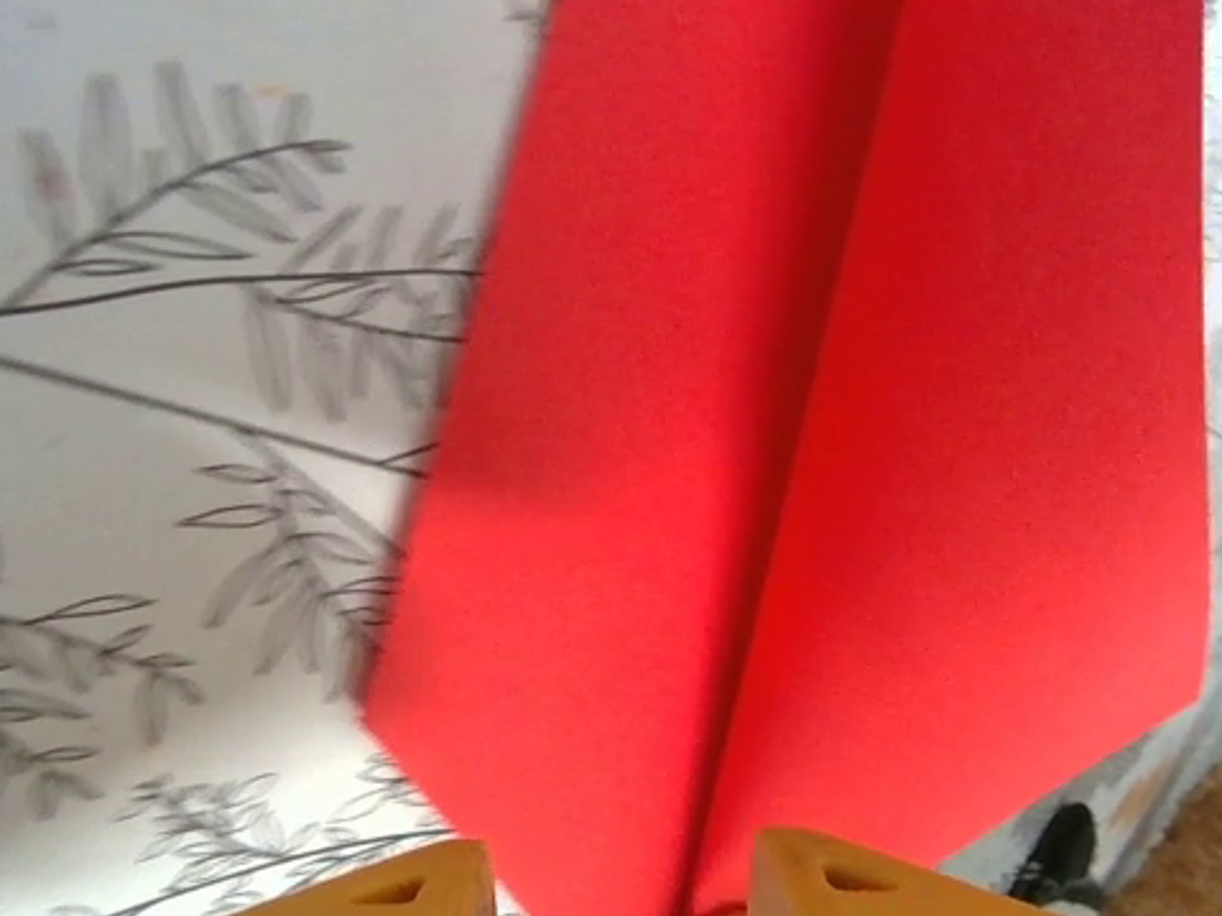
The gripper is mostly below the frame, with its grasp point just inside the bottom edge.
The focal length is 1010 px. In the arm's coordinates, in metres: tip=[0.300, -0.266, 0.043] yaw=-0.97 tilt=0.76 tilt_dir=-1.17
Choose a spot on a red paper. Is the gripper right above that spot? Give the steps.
Red paper: pixel (978, 608)
Where the gripper would land: (431, 711)
Error right in the picture ≈ 0.062 m
Error up in the picture ≈ -0.003 m
Picture right, in the arm's axes = (cos(yaw), sin(yaw)) = (cos(-0.97), sin(-0.97)) = (0.565, -0.825)
Picture up, in the arm's axes = (-sin(yaw), cos(yaw)) = (0.825, 0.565)
Move = error right × picture right + error up × picture up = 0.062 × (0.565, -0.825) + (-0.003) × (0.825, 0.565) = (0.033, -0.053) m
New position = tip + move = (0.300, -0.266) + (0.033, -0.053) = (0.333, -0.319) m
Distance to move = √(0.033² + (-0.053)²) = 0.062 m
Lined up (within 0.02 m)? 0.062 ≥ 0.02, so no
